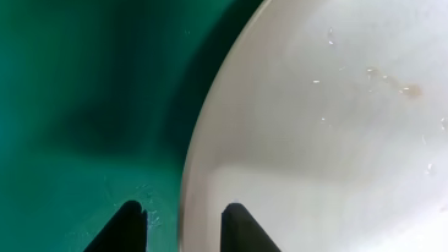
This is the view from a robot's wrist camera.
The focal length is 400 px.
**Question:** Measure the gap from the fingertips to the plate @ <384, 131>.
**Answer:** I estimate 6.2 centimeters.

